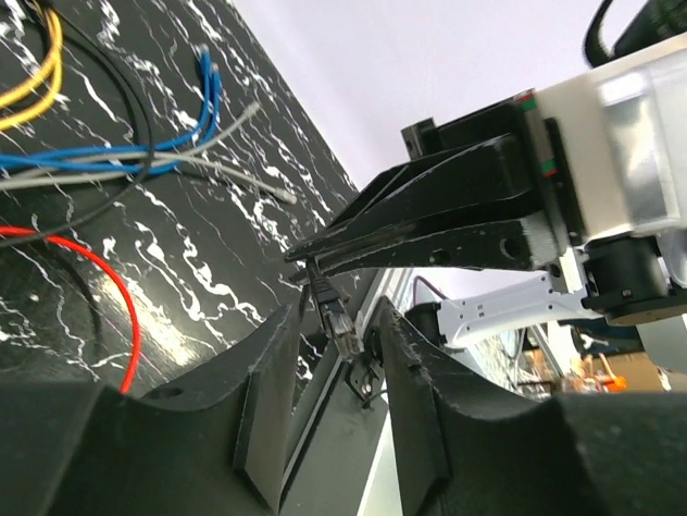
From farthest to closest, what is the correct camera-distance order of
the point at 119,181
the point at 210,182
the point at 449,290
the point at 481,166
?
the point at 449,290, the point at 210,182, the point at 119,181, the point at 481,166

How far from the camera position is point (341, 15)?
711mm

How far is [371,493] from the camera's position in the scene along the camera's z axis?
0.588 metres

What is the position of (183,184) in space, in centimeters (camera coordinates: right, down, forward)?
(-19.2, -8.8, 50.7)

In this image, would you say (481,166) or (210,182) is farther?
(210,182)

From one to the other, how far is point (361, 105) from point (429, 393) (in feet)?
2.556

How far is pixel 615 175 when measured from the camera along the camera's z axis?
0.144m

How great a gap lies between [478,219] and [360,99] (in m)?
0.667

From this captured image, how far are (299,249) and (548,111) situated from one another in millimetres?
123

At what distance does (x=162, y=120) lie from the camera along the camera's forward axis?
51.3cm

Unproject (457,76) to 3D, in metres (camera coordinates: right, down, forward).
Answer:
(0.192, -0.305, 0.712)

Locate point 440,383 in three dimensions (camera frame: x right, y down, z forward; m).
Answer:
(0.018, 0.024, 0.080)

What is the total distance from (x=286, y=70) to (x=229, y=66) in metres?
0.141

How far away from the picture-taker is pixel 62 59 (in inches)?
17.21

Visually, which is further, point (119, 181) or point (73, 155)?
point (119, 181)

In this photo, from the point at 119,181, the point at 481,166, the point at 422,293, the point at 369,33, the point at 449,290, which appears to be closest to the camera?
the point at 481,166

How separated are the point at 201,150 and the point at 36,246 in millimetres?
231

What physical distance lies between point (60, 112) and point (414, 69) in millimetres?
538

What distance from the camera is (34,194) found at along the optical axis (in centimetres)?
37.7

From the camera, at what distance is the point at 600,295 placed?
44.5 centimetres

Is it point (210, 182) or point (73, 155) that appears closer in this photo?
point (73, 155)

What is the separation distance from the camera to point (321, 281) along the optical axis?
0.677 ft

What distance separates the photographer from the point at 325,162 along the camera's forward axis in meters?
0.764
